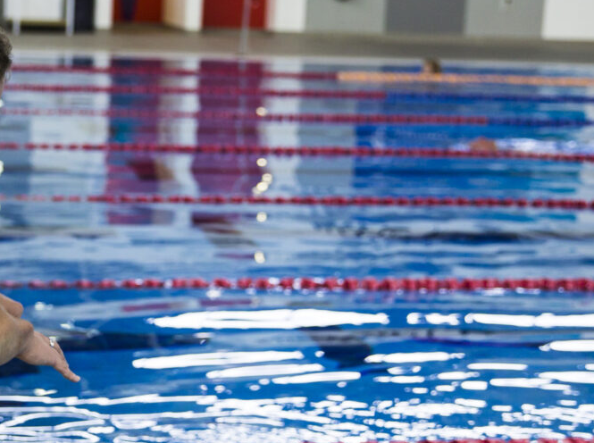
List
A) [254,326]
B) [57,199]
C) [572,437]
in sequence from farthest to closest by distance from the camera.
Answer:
[57,199] > [254,326] > [572,437]

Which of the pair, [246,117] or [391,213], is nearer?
[391,213]

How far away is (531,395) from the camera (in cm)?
489

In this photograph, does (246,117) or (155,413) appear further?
(246,117)

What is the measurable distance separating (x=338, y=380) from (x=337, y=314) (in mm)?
840

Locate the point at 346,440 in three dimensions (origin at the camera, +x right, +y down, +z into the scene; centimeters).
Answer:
(17, 74, 441)

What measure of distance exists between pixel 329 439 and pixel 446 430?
1.40ft

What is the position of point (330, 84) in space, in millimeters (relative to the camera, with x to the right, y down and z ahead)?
(355, -1461, 14160)

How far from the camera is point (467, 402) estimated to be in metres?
4.79

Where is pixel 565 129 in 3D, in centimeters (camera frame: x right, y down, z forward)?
(237, -81, 1191)

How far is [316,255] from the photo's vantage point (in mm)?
6803

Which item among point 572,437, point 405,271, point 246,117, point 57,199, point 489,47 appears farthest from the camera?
point 489,47

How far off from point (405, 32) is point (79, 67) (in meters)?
7.98

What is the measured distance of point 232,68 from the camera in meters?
15.0

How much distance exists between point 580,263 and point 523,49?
12851 mm

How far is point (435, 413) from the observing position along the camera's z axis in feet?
15.4

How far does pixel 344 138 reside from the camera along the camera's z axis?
1076 cm

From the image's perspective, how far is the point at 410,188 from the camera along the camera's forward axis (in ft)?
29.1

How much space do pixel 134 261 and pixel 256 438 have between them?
233 centimetres

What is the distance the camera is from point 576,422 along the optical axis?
466 cm

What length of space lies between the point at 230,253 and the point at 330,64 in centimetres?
933

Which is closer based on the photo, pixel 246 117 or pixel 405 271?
pixel 405 271

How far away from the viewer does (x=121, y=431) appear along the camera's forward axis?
14.3 ft
